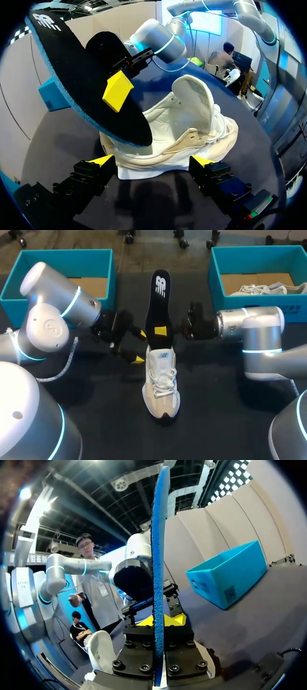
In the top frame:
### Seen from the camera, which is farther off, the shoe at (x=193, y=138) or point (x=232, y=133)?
point (x=232, y=133)

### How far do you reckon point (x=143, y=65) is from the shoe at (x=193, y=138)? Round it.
13 centimeters

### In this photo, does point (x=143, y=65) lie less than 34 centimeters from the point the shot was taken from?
yep

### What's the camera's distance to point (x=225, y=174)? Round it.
6 centimeters

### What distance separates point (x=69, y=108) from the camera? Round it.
34 centimeters

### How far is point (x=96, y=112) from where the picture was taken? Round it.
7 centimeters

